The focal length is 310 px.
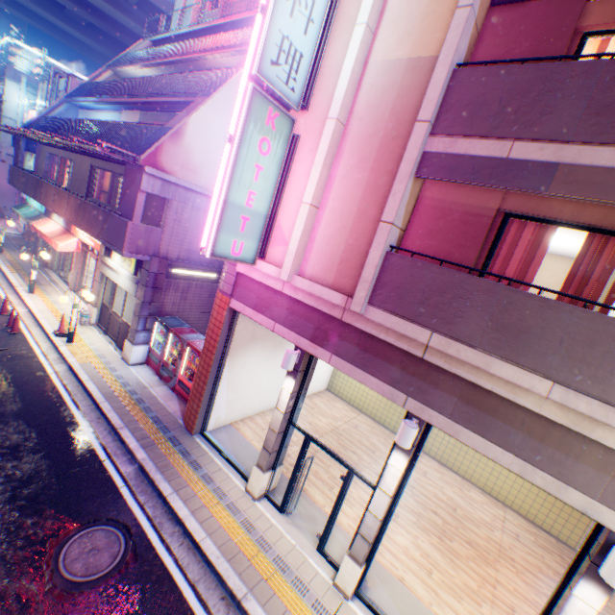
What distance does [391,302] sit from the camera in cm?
568

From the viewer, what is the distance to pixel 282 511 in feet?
25.5

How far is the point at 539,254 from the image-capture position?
18.9 feet

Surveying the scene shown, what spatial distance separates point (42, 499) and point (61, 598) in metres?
2.19

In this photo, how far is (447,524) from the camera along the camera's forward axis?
363 inches

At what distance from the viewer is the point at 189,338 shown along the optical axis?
11008 millimetres

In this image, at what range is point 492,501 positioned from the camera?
10977 millimetres

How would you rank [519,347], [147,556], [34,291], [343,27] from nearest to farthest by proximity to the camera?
[519,347] → [147,556] → [343,27] → [34,291]

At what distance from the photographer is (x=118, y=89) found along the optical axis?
1675cm

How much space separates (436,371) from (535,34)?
20.9ft

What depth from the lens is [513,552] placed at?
8977 millimetres

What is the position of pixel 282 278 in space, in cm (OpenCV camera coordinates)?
(-58, -67, 705)

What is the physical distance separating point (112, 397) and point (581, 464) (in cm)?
1159

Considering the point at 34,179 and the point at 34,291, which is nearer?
the point at 34,291

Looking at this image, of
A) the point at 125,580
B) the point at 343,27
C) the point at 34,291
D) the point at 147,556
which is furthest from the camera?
the point at 34,291

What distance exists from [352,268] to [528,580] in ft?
31.6

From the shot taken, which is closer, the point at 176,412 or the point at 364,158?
the point at 364,158

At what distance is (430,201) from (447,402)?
13.5 ft

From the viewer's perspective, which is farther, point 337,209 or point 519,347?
point 337,209

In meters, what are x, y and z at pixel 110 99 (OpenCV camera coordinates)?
(-10.47, -11.09, 16.39)

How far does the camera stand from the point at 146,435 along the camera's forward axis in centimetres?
882

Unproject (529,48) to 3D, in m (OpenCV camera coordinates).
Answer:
(4.06, -4.73, 5.62)

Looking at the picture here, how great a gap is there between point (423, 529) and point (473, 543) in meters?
1.54
